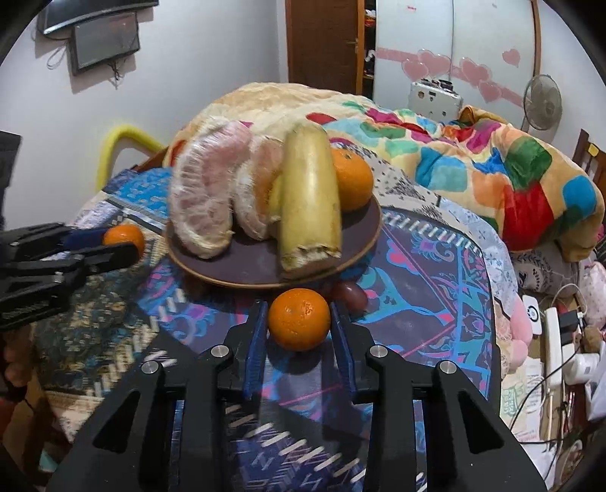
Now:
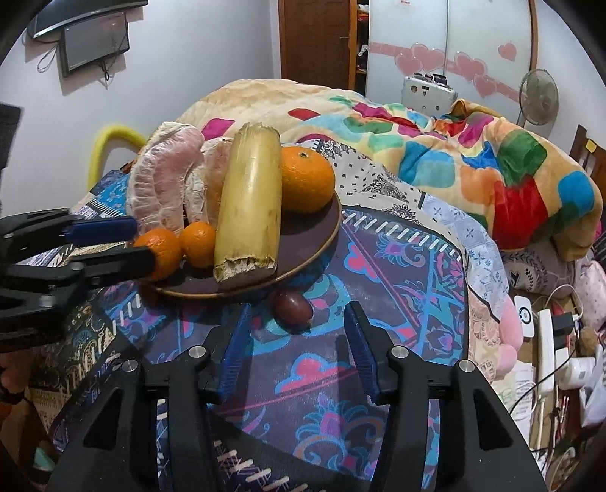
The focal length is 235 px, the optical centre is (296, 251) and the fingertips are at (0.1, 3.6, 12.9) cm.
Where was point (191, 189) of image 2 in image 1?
[240, 183]
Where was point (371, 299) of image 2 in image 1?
[413, 290]
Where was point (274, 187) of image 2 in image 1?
[334, 183]
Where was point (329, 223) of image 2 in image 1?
[372, 220]
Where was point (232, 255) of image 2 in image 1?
[304, 244]
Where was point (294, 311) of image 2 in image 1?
[352, 299]
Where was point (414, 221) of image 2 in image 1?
[442, 221]
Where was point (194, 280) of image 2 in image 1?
[249, 271]
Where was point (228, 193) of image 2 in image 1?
[293, 186]
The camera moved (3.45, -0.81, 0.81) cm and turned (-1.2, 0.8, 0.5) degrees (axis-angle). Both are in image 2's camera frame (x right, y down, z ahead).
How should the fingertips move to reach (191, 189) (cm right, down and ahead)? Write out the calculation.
Match in image 1: (240, 183)
Lens distortion: too large to triangulate
Depth by eye ≈ 16.4 cm
Right of the camera ≈ -8.1 cm
Down from the camera ≈ -4.8 cm
Offset = (right, down, depth) − fingertips = (-8.1, -4.8, 16.4) − (0.1, 3.6, 12.9) = (-8.2, -8.4, 3.5) cm
Would the fingertips close on that exact spot? no
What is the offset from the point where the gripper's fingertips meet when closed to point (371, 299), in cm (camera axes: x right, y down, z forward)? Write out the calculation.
Match in image 1: (413, 290)
Lens distortion: too large to triangulate
Depth by eye ≈ 15.0 cm
Right of the camera ≈ 5.1 cm
Down from the camera ≈ 3.3 cm
Offset = (right, down, depth) − fingertips = (5.1, 3.3, 15.0) − (0.1, 3.6, 12.9) = (5.0, -0.3, 2.1) cm
Would the fingertips close on that exact spot? no
